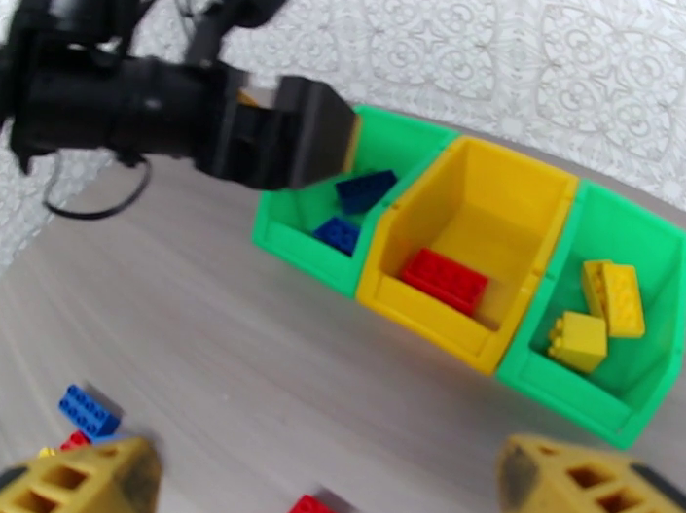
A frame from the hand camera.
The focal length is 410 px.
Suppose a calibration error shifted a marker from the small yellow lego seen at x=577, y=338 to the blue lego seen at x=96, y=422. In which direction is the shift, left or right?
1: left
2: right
1
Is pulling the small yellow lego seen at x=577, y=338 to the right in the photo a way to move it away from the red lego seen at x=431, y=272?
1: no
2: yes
2
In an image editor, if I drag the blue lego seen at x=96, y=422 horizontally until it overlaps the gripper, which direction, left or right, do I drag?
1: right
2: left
1
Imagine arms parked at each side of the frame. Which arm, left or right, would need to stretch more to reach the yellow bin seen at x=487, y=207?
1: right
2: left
2
